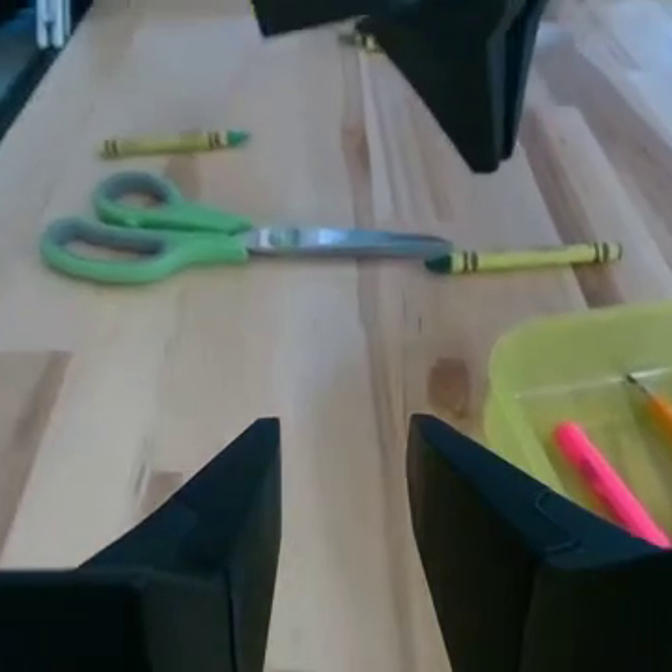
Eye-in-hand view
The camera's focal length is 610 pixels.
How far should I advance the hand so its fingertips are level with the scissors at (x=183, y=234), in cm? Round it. 19 cm
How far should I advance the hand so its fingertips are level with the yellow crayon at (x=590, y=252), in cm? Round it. 18 cm
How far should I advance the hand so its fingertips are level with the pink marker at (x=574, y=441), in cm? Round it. 8 cm
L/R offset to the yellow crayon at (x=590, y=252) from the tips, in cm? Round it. Right by 13 cm
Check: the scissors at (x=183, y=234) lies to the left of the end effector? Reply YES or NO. YES
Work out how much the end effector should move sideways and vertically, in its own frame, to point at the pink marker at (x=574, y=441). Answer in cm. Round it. Right by 9 cm and down by 5 cm
